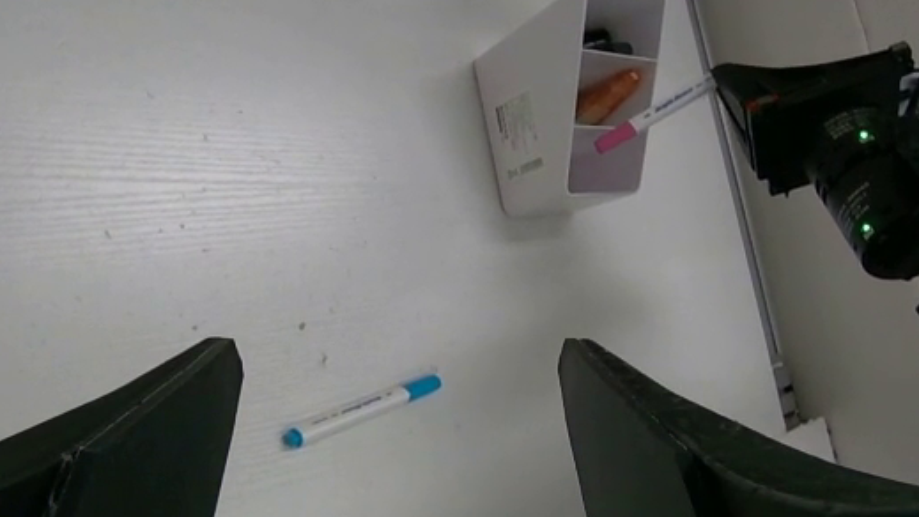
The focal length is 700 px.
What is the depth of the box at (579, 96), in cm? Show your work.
Actual span ≈ 13.9 cm
Opposite edges: (480, 96), (652, 96)
Span in the image = 652 − 480 = 172 px
Distance = focal length × actual span ÷ span in the image = 700 × 13.9 ÷ 172 = 56.6 cm
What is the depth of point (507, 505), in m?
0.53
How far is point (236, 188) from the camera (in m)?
0.45
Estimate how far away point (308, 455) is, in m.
0.44
